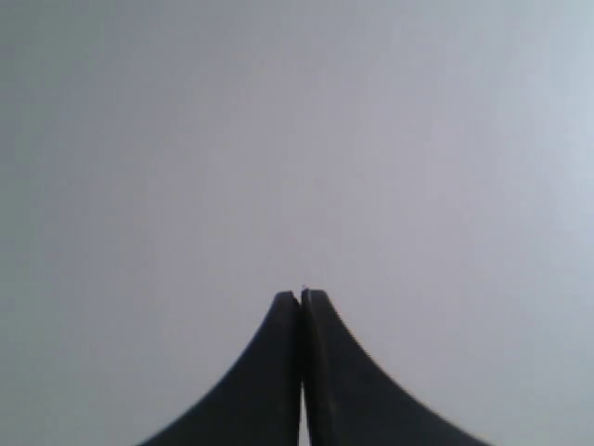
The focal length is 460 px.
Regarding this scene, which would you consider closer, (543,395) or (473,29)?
(473,29)

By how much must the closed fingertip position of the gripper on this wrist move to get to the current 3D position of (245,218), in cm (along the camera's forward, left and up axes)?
(49.6, 6.9, 1.0)

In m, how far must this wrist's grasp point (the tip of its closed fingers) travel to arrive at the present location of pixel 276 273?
0.509

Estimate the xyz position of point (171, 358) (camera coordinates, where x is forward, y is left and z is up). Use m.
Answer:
(0.629, 0.170, -0.213)

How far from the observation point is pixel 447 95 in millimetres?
606

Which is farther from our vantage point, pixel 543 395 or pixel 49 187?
pixel 543 395

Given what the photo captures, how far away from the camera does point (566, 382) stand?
0.646 m

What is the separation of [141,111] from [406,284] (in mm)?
422

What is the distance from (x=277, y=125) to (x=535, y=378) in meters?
0.500

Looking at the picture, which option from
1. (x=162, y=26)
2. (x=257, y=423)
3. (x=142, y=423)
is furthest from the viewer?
(x=142, y=423)

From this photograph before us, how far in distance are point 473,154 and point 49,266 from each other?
58.5cm

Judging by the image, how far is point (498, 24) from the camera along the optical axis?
1.962 feet

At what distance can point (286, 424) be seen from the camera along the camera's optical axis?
0.063 meters

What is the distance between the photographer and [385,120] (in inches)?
23.88

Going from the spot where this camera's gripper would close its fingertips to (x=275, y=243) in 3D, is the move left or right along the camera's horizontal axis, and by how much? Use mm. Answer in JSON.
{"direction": "left", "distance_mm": 29}

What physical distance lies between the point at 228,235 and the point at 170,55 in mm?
245

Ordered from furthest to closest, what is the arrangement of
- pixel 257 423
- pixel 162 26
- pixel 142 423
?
pixel 142 423
pixel 162 26
pixel 257 423

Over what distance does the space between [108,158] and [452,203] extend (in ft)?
1.514

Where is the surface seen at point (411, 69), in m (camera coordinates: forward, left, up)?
(0.601, -0.152, 0.174)

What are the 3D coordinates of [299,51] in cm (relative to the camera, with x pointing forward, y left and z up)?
(59.4, -0.5, 19.5)

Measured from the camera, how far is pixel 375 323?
2.075 feet

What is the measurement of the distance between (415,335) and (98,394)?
1.451 feet

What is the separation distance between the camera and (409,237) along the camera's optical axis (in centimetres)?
62.3

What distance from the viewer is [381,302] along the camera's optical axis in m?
0.630

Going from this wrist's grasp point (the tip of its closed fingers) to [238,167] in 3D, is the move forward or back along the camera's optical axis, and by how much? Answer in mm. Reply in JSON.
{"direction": "forward", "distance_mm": 488}

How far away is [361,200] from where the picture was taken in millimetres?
617

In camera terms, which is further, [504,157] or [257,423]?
[504,157]
